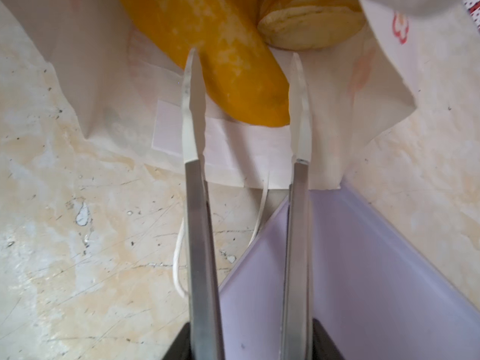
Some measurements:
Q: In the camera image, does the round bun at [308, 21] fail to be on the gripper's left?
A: Yes.
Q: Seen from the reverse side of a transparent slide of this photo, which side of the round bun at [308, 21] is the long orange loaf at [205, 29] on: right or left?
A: Right.
